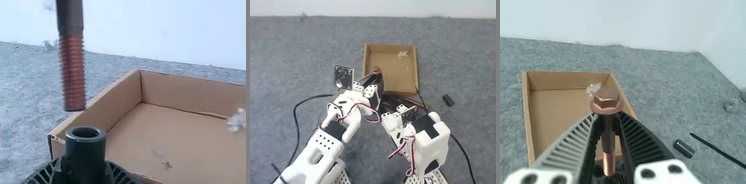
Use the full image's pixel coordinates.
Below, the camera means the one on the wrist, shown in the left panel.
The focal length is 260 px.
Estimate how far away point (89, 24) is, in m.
0.476
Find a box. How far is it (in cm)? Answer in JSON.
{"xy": [181, 146], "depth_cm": 22.9}
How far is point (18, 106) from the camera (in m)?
0.317
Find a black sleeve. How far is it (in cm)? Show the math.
Position in the image: (84, 161)
Edges: (62, 168), (105, 168)
Span in pixels = 105 - 62 = 43 px
Real span ≈ 1.9 cm
Depth = focal length · real span / span in pixels = 260 · 1.9 / 43 = 11.5 cm
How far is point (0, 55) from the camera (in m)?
0.507
